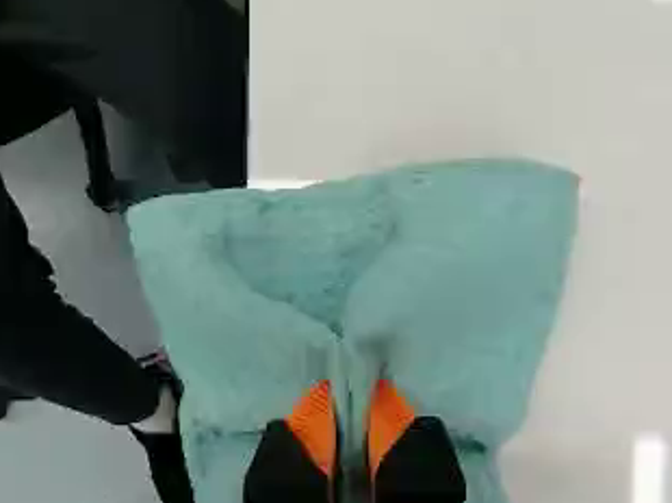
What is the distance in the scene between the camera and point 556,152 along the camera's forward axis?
214mm

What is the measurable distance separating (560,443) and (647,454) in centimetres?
3.4

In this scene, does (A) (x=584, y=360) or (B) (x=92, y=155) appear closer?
(A) (x=584, y=360)

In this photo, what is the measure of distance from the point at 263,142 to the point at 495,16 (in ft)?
0.355

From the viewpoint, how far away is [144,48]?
1.476 feet

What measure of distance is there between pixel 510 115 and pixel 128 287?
950 mm

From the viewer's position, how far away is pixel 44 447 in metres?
1.013

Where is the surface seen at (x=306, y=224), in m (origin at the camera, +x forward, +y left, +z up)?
(0.181, 0.010, 0.009)

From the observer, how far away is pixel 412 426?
0.143 metres

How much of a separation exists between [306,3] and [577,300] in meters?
0.167

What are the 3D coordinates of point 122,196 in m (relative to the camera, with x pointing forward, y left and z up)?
(1.041, 0.417, 0.105)

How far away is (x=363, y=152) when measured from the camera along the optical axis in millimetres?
222

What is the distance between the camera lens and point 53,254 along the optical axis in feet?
3.430

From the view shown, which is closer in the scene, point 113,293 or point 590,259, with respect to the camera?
point 590,259

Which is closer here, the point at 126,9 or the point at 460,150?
the point at 460,150

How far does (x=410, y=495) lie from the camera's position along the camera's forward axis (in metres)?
0.122

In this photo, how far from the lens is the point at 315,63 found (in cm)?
22.9

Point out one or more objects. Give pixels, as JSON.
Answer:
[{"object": "towel", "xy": [480, 269]}]
